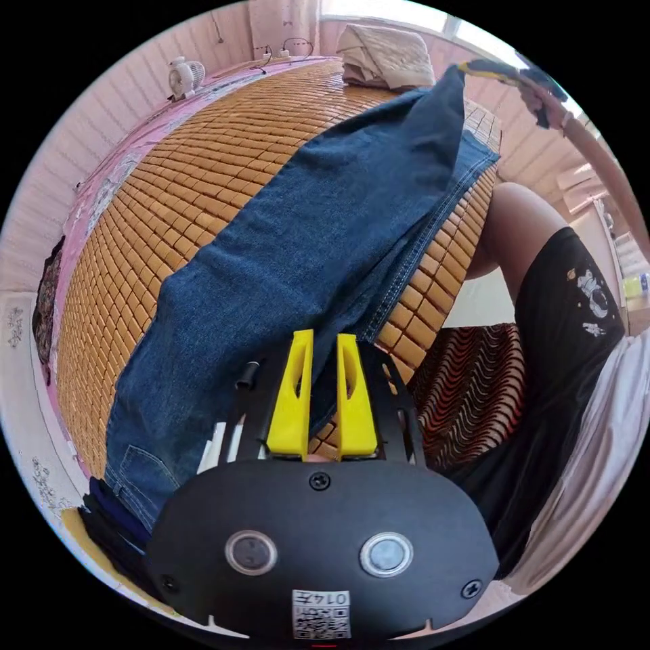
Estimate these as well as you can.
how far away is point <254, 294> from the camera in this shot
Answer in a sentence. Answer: The distance from the camera to point <254, 294> is 16 centimeters.
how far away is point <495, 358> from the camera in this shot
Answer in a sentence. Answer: The distance from the camera to point <495, 358> is 22 centimeters.
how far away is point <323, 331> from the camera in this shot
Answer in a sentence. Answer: The distance from the camera to point <323, 331> is 16 centimeters.
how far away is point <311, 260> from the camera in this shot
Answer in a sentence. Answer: The distance from the camera to point <311, 260> is 17 centimeters.
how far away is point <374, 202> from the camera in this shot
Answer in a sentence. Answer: The distance from the camera to point <374, 202> is 18 centimeters.
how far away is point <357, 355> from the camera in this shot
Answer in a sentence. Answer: The distance from the camera to point <357, 355> is 10 centimeters.
